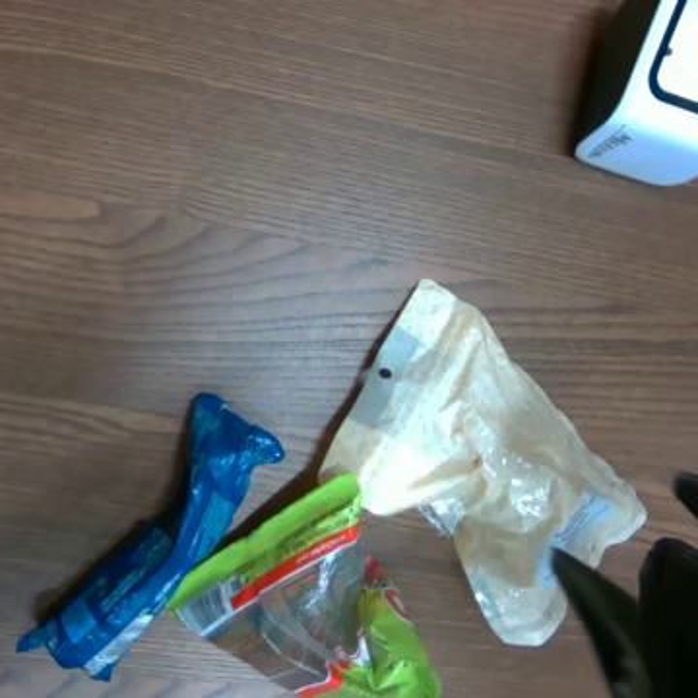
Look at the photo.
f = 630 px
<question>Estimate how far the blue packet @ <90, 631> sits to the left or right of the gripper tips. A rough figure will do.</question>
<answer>left 11 centimeters</answer>
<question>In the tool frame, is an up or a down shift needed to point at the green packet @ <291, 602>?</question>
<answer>down</answer>
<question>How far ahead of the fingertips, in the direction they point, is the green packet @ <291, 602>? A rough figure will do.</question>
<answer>18 centimeters</answer>
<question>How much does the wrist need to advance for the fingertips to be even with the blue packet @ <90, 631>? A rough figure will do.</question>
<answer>17 centimeters</answer>
